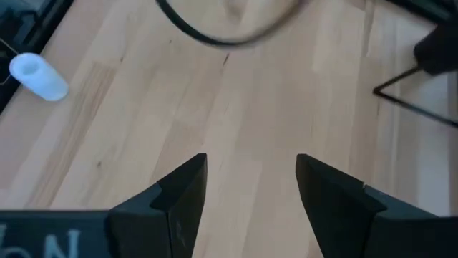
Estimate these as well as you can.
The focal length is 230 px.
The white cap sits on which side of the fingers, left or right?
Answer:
My answer: left.
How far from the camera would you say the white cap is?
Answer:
Somewhere near 24 cm.
